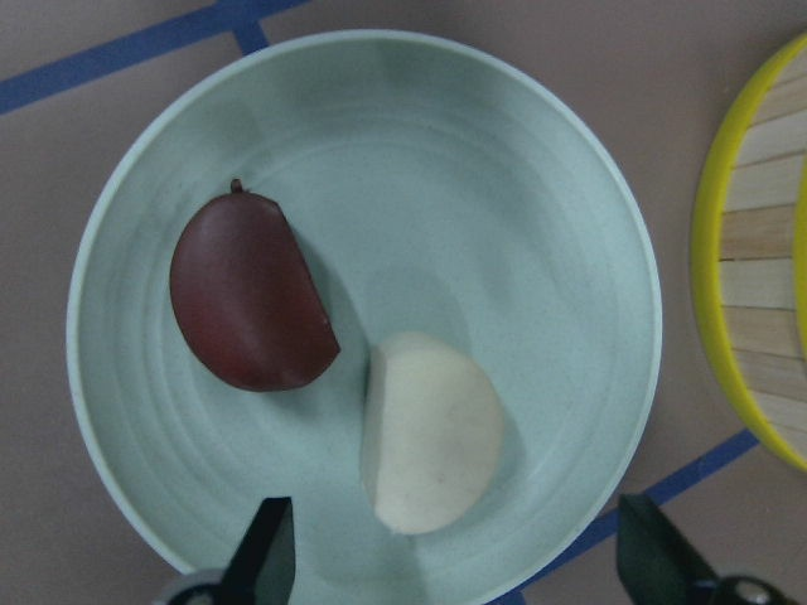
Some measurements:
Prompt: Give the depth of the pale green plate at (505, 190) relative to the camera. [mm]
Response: 218 millimeters

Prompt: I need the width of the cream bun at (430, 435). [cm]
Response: 4.8 centimeters

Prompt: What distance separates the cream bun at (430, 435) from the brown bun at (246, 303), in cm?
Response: 7.0 centimeters

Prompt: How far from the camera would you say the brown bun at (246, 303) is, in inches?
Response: 6.5 inches

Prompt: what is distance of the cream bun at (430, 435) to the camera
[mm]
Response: 183 millimeters

